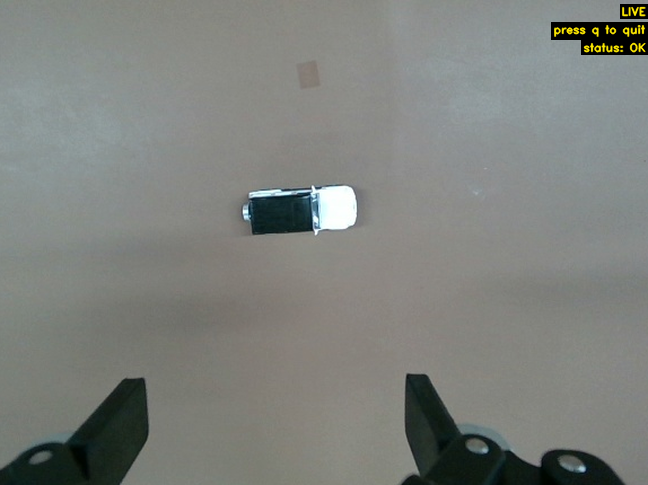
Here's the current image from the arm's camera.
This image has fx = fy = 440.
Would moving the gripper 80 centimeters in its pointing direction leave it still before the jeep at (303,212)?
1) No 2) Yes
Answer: 1
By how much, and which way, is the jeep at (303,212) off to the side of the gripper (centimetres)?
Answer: right 0.6 centimeters
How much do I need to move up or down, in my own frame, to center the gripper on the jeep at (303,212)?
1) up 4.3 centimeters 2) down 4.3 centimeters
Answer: 1
